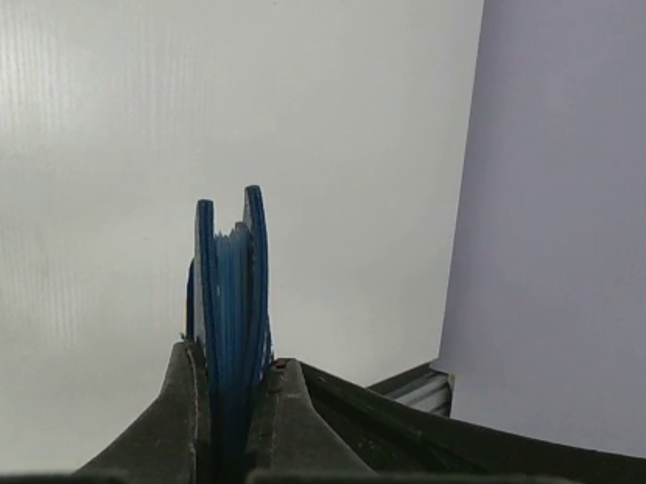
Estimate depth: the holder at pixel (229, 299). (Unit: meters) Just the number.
0.123

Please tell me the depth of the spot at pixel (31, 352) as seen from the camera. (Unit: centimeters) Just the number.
34.8

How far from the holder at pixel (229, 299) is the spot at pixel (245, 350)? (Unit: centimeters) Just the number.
1.1

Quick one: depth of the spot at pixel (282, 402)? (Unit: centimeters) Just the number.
10.4

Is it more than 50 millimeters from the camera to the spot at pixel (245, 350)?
Yes.

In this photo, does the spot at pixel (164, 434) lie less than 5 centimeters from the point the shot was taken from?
No.

